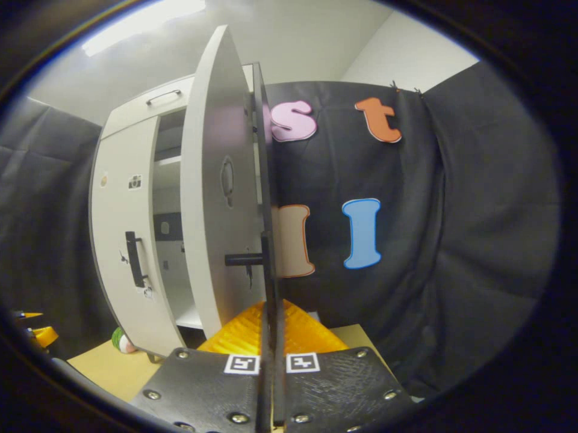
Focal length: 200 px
Q: Would you say the surface at <406, 176> is behind the surface at <149, 282>, depth-wise, from the camera's view?
a: Yes
b: No
A: a
Q: Would you say the surface at <353, 296> is behind the surface at <116, 264>, depth-wise, from the camera's view?
a: Yes
b: No
A: a
Q: Would you say the surface at <430, 166> is behind the surface at <185, 311>, depth-wise, from the camera's view?
a: No
b: Yes
A: b
Q: What is the distance between the camera and the surface at <422, 200>?
a: 65.5 cm
b: 41.9 cm
A: a
Q: In the actual world, the surface at <430, 166> is how far from the surface at <353, 296>?
a: 199.9 cm
b: 43.5 cm
c: 72.3 cm
d: 120.2 cm
A: c
